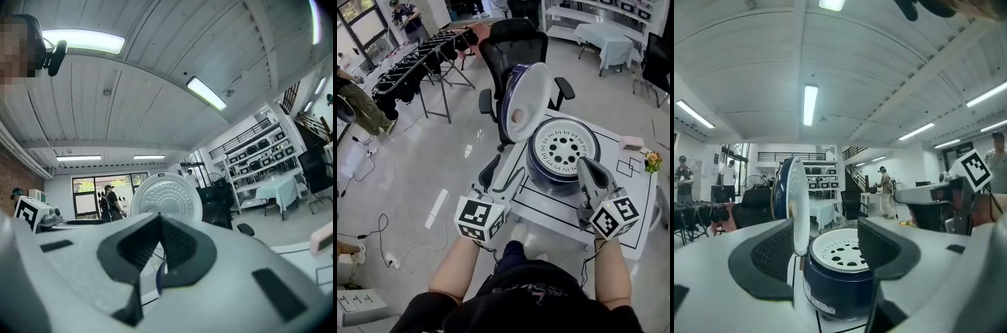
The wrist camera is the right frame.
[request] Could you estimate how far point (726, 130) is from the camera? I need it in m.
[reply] Maybe 2.184 metres.
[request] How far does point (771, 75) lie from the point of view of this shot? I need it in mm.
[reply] It's about 1245 millimetres away.
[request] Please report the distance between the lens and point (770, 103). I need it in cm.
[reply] I'd estimate 185.1 centimetres.
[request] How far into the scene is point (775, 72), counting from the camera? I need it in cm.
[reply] About 121.2 centimetres.
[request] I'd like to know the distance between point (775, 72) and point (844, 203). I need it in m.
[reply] 2.908 metres
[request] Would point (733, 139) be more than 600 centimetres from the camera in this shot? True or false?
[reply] false
